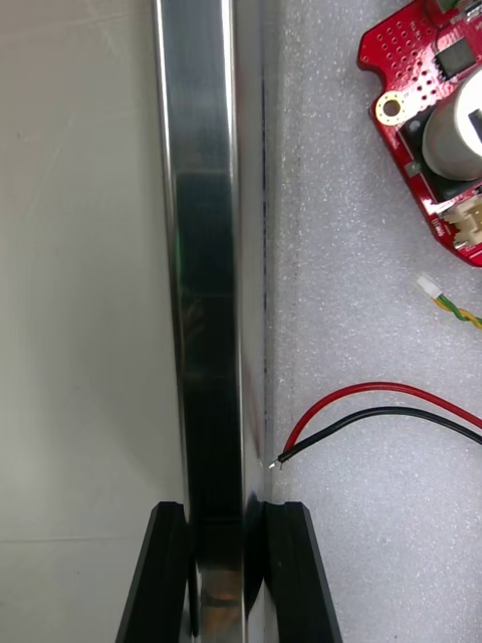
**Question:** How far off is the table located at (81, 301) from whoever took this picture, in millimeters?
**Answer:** around 98 millimeters

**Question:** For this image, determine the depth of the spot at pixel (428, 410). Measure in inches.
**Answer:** around 4.0 inches

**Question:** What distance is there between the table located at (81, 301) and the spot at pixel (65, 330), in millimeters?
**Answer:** around 9 millimeters

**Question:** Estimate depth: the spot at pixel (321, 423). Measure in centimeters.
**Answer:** around 10.4 centimeters

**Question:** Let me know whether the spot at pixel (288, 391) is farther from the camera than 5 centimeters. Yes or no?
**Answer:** yes

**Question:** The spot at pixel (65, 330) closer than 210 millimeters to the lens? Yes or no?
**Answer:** yes

